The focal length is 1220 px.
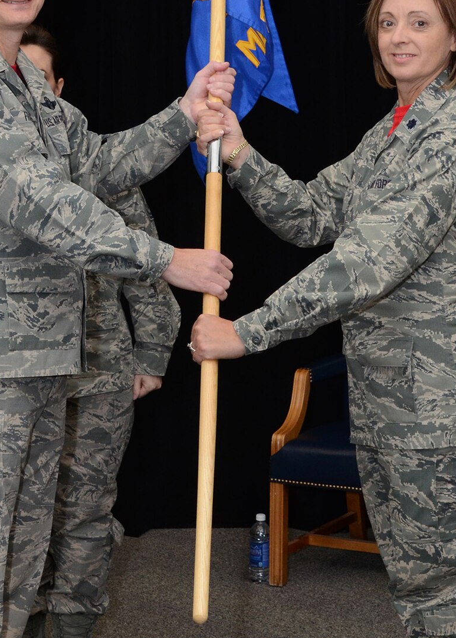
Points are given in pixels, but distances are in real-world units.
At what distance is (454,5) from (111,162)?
2.82 feet

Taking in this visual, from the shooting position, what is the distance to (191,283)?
2.29 meters

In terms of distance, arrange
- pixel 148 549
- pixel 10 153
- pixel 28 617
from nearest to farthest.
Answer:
pixel 10 153 < pixel 28 617 < pixel 148 549

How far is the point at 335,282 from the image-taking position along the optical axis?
218cm

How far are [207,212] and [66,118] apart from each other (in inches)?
17.4

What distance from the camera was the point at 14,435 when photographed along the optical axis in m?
2.33

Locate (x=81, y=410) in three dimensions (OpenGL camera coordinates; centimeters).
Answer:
(-38, -23, -312)

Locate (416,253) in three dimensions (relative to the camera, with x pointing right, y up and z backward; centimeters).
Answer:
(34, 12, -221)

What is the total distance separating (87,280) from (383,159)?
982 millimetres

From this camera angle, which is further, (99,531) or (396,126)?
(99,531)

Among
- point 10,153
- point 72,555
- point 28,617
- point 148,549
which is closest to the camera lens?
point 10,153

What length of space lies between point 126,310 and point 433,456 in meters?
2.34

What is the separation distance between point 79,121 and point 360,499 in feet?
7.12

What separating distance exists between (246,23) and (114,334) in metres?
0.89

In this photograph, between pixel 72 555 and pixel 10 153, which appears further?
pixel 72 555

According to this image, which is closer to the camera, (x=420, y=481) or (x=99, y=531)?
(x=420, y=481)

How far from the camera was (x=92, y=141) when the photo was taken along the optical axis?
2791 millimetres

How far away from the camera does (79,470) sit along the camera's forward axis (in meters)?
3.11

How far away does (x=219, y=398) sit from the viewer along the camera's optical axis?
476 centimetres

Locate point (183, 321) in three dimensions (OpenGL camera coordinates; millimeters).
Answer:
(-178, -9, -4843)

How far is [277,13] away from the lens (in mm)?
4660

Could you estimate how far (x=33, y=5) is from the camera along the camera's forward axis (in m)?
2.38

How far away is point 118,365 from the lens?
3154 mm
